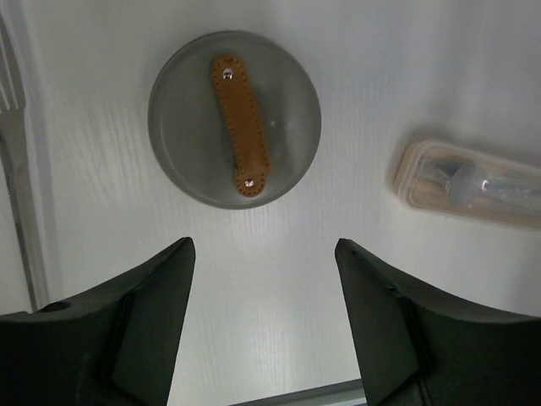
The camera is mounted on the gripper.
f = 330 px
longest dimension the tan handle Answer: 3.2 in
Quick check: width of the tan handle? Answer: 0.8 in
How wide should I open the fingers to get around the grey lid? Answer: 4.0 in
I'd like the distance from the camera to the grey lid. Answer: 7.5 in
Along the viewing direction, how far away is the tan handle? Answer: 7.1 in
